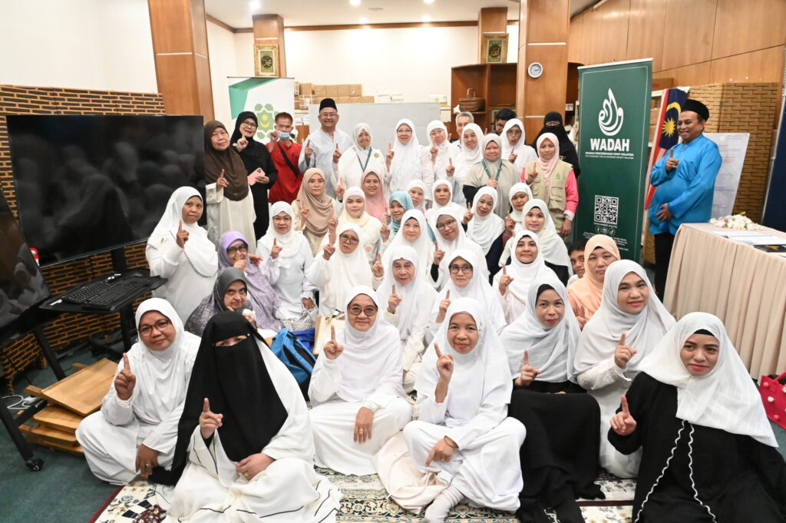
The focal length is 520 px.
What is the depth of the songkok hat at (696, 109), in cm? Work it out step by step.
Endpoints: (682, 104), (709, 115)
Actual size ~ 21.8 cm
Size in the image = sqrt((709 - 682)**2 + (115 - 104)**2) = 29 px
Distance = focal length * actual size / size in the image = 520 * 21.8 / 29 = 390.9 cm
